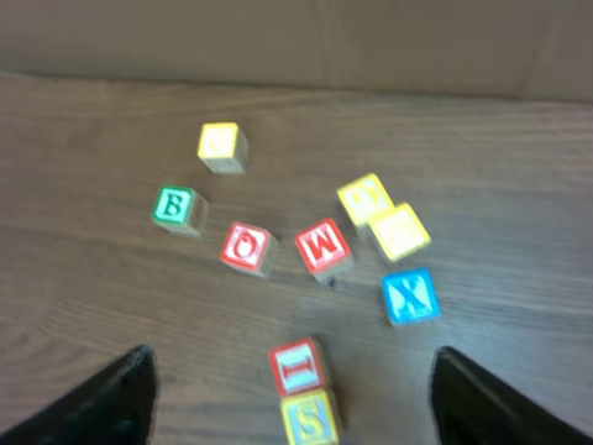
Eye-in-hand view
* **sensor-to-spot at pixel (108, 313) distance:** 12.9 inches
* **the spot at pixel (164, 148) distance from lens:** 14.5 inches
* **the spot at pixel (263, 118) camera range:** 14.0 inches
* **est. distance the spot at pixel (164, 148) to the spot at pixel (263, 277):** 6.3 inches
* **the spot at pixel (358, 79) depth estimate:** 13.0 inches
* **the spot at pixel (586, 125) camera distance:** 11.4 inches
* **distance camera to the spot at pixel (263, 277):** 12.0 inches
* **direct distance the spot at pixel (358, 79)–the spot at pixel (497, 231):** 6.3 inches
